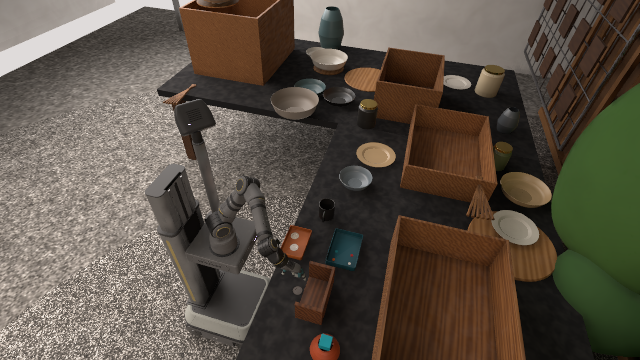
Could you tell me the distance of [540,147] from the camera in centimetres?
374.0

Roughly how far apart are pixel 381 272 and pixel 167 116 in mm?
3270

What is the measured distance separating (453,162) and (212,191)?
1528mm

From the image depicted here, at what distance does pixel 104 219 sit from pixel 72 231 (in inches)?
9.16

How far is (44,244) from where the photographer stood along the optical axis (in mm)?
2654

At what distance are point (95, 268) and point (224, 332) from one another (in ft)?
3.977

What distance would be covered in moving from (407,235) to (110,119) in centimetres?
364.3

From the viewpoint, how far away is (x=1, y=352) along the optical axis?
6.854ft

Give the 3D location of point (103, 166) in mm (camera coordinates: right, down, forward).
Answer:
(-2071, -129, 3310)

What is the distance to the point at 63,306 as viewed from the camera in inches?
90.80

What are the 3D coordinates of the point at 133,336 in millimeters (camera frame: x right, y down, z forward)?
(-1175, 986, 2180)

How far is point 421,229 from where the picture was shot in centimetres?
166.3

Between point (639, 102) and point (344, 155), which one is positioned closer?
point (639, 102)

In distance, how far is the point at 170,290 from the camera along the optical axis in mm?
2412

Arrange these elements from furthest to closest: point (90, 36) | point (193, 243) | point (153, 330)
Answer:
point (90, 36) → point (153, 330) → point (193, 243)

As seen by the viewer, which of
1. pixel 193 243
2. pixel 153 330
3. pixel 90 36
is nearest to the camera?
pixel 193 243

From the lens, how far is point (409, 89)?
242.6 centimetres

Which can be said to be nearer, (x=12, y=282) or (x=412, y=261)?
(x=412, y=261)

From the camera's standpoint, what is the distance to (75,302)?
232.9 centimetres

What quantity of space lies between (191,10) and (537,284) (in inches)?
114.66

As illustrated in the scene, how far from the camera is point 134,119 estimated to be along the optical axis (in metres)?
3.886

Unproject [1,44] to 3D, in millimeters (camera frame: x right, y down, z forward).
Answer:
(-4597, -1956, 4993)

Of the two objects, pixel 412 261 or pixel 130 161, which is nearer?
pixel 412 261
